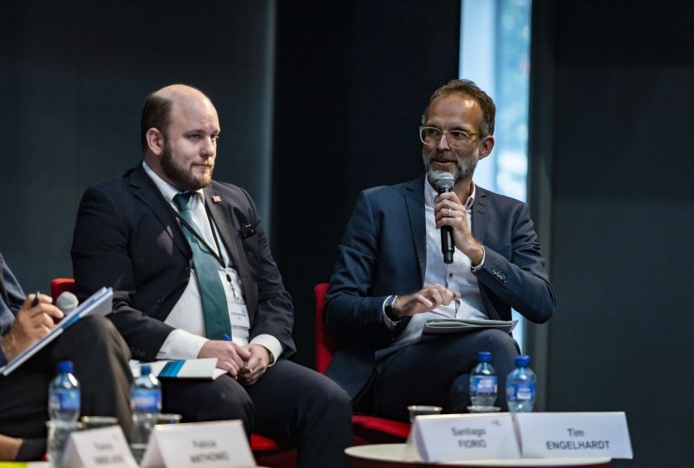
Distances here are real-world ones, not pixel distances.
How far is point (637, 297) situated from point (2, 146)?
3.00 metres

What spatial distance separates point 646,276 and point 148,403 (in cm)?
564

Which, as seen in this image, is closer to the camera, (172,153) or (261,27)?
(172,153)

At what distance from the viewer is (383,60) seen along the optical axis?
996 centimetres

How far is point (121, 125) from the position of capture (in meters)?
10.0

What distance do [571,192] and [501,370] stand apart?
152 inches

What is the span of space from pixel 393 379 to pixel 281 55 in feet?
11.0

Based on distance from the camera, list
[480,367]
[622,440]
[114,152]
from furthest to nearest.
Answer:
[114,152]
[480,367]
[622,440]

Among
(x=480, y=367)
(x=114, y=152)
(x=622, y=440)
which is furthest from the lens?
(x=114, y=152)

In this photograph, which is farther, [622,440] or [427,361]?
[427,361]

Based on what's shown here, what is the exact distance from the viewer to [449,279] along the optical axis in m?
7.84

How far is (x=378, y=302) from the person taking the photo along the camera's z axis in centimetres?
744

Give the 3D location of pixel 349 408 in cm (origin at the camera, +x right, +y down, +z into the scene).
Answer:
(1, 53, 693)

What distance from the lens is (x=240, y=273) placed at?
24.6ft

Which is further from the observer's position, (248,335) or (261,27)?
(261,27)

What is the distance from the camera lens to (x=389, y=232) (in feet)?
25.9

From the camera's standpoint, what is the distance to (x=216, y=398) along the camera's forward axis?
21.4 feet

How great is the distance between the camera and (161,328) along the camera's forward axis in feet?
22.5

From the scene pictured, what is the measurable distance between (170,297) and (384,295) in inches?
37.3

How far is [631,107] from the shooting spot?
10539 mm

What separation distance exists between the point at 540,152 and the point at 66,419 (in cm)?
597

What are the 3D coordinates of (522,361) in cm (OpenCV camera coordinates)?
(48, 35, 625)

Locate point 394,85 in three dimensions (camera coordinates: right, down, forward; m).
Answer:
(0.20, -0.65, 9.94)
